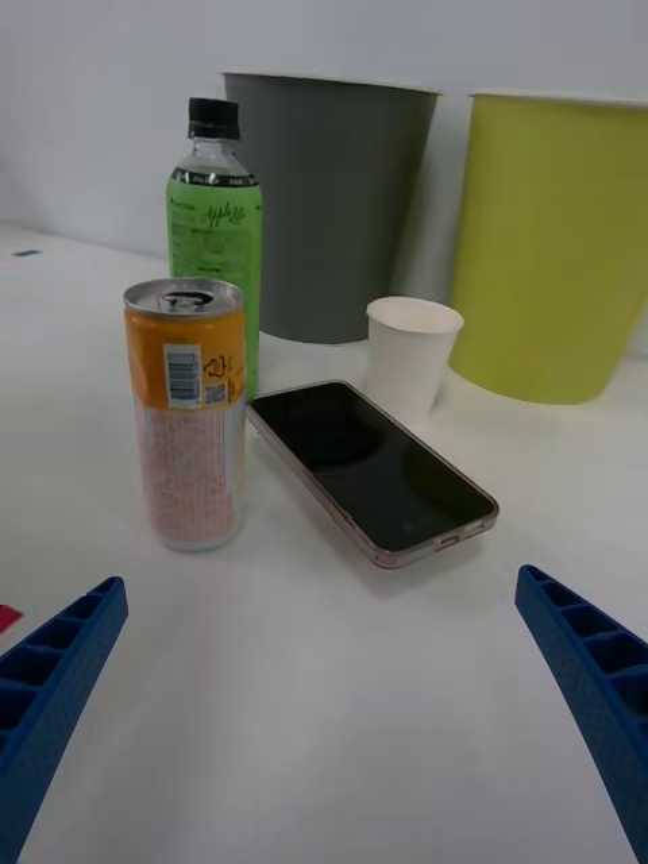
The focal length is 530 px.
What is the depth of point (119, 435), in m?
0.37
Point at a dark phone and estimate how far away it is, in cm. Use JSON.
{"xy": [367, 466], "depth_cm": 29.8}
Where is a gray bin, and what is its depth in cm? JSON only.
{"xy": [338, 201], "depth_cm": 46.1}
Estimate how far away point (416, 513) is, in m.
0.27
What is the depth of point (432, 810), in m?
0.19
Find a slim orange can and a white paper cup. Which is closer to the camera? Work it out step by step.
Slim orange can: at (185, 411), depth: about 23.3 cm
White paper cup: at (411, 357), depth: about 37.8 cm
Depths: 23.3 < 37.8
Answer: slim orange can
